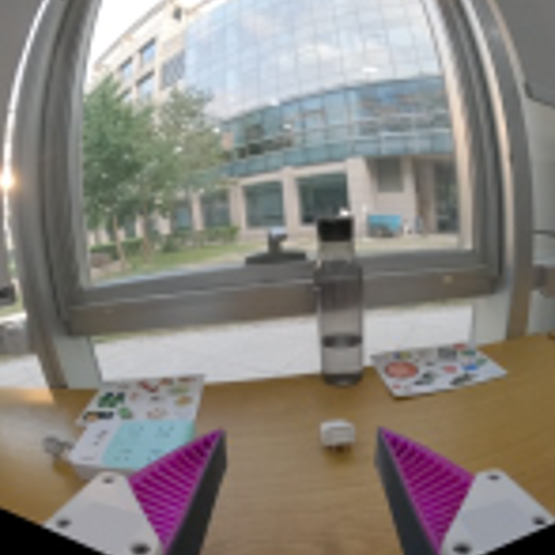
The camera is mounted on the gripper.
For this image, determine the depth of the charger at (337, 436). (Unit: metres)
That's 0.330 m.
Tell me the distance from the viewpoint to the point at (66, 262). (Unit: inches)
22.1 in from the camera.
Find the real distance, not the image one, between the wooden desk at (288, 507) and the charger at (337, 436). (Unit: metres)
Best guess: 0.101 m.
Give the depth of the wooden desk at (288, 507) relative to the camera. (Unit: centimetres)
It's 26.1 cm away.
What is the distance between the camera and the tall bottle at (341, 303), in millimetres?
456 mm from the camera.
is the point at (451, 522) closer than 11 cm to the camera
yes
